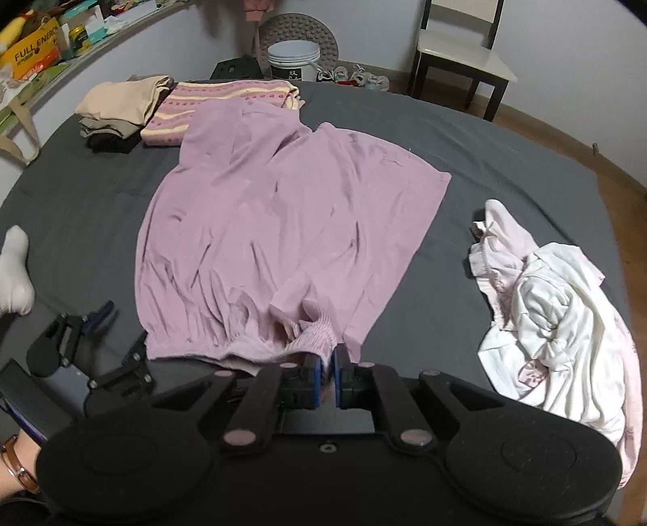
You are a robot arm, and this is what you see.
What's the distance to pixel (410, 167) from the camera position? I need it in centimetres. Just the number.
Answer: 44.0
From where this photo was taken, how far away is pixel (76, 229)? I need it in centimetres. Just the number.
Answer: 38.5
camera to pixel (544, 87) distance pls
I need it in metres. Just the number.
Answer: 1.113
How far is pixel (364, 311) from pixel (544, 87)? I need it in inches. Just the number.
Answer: 71.5
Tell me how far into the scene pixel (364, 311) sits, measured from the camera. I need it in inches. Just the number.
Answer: 13.2
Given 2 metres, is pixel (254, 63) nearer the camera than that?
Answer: yes
